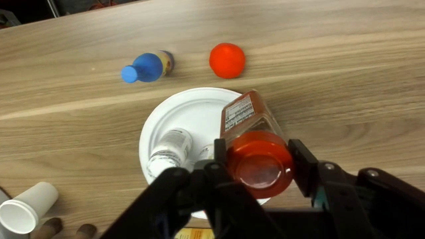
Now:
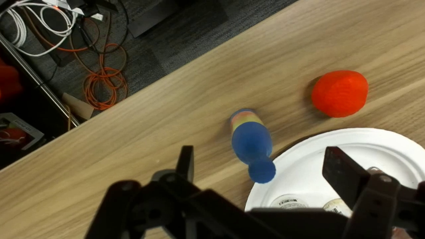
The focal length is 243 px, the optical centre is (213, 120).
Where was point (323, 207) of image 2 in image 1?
[204, 148]
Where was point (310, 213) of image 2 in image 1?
on the gripper
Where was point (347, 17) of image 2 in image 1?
[252, 8]
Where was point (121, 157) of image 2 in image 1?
[67, 56]
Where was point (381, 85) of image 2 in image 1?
[264, 68]
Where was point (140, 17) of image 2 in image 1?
out of view
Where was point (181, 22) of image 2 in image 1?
out of view
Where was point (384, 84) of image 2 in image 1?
[267, 68]
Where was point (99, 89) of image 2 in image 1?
hidden
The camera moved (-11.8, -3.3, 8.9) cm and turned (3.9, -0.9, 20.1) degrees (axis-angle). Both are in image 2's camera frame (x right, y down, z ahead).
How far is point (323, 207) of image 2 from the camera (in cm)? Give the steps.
Match in image 1: (204, 148)
Lens distortion: small
Corrected for the turn = (204, 148) rotated by (-3.9, 0.9, -20.1) degrees = (221, 165)
Disparity in x = 221 - 323 = -102 px
Pixels from centre = 221 - 213 = 8 px
Depth = (focal length · move right - pixels from centre · move ahead) / disparity = (243 · (-11.8) - 8 · 8.9) / (-102) = (-2867.4 - 71.2) / (-102) = -2938.6 / (-102) = 28.8 cm
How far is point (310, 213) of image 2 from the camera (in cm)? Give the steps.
Match in image 1: it moves with the camera, so can't triangulate
Depth by eye ≈ 9.5 cm
